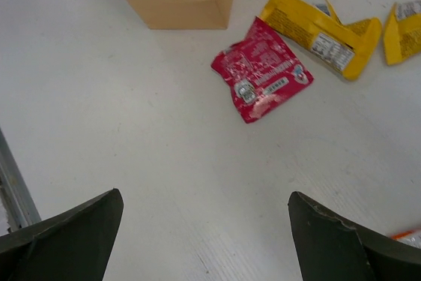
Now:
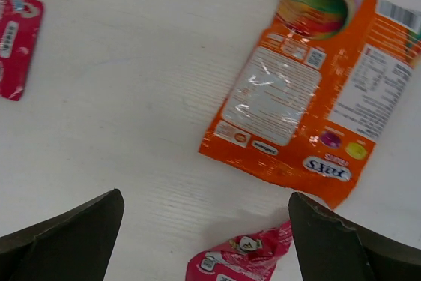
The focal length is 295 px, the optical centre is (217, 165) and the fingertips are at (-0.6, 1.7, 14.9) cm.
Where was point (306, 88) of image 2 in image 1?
out of view
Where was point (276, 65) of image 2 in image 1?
out of view
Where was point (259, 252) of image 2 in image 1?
out of view
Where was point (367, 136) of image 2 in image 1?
out of view
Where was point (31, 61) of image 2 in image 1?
[276, 107]
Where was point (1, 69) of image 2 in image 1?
[255, 99]
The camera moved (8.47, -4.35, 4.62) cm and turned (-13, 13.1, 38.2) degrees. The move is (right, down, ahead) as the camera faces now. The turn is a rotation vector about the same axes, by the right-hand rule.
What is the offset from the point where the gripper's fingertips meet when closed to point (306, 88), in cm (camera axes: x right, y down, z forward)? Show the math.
Same point in image 1: out of view, so can't triangulate
Depth by eye ≈ 21.9 cm
Right of the camera = (x - centre x) * depth / focal length = (306 - 217) * 21.9 / 295 = 6.6 cm
Down from the camera = (y - centre y) * depth / focal length = (88 - 165) * 21.9 / 295 = -5.7 cm
From the fingertips = (right, down, depth) - fingertips = (6.6, -5.7, 21.9) - (-0.6, 1.7, 14.9) = (7.2, -7.4, 7.0) cm
Between the fingers? no
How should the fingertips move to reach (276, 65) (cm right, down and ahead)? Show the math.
Same point in image 1: out of view, so can't triangulate
Depth by eye ≈ 21.9 cm
Right of the camera = (x - centre x) * depth / focal length = (276 - 217) * 21.9 / 295 = 4.4 cm
Down from the camera = (y - centre y) * depth / focal length = (65 - 165) * 21.9 / 295 = -7.4 cm
From the fingertips = (right, down, depth) - fingertips = (4.4, -7.4, 21.9) - (-0.6, 1.7, 14.9) = (5.0, -9.1, 7.0) cm
Between the fingers? no
